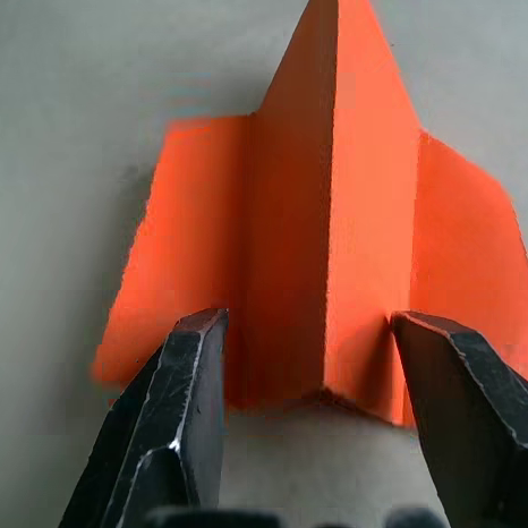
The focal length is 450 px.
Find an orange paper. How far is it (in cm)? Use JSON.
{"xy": [314, 215], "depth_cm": 9.3}
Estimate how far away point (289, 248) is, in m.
0.10
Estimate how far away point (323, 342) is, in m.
0.08
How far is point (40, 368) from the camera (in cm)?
10.6
